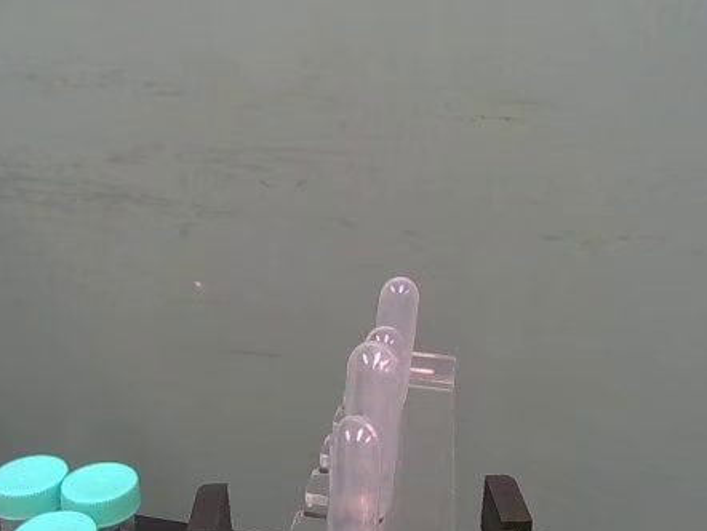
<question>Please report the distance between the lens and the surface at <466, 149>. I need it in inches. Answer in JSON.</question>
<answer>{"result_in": 27.2}</answer>
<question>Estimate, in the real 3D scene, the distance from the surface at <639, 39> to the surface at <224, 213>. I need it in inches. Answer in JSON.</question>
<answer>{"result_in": 19.0}</answer>
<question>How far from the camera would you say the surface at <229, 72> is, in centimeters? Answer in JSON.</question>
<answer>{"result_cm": 71.1}</answer>
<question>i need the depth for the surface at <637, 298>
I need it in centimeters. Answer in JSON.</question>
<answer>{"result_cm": 70.7}</answer>
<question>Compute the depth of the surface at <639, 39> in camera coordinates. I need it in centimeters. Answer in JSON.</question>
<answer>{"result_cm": 64.0}</answer>
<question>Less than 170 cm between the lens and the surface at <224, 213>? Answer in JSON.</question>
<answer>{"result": true}</answer>
